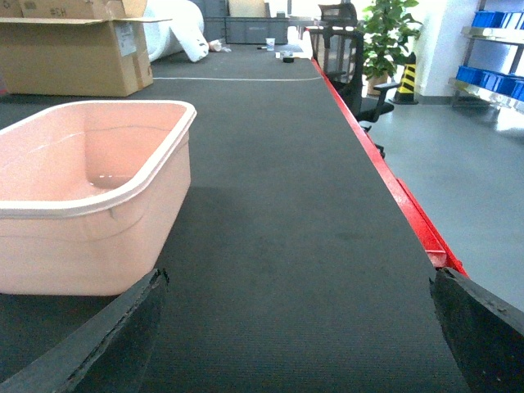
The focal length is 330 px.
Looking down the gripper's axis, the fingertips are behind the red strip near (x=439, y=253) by 29.0 centimeters.
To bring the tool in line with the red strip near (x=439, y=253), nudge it right.
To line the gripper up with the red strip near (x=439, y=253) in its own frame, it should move 22.8 centimeters to the right and 22.0 centimeters down.
